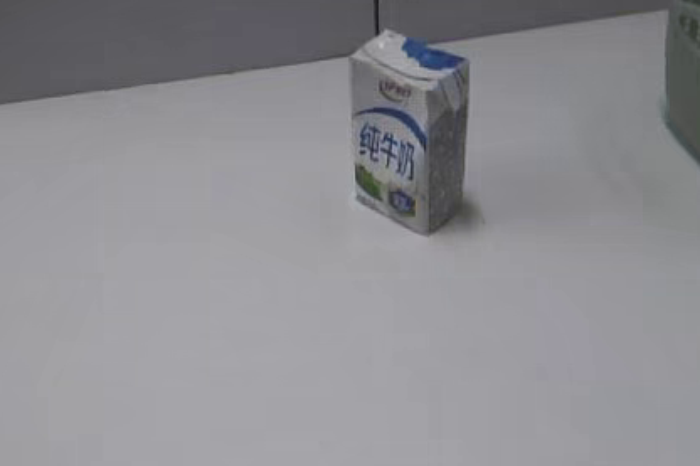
A grasp on the milk carton at column 408, row 133 requires a jaw opening of about 0.070 metres.
Based on the photo, the length of the milk carton at column 408, row 133 is estimated at 0.112 metres.
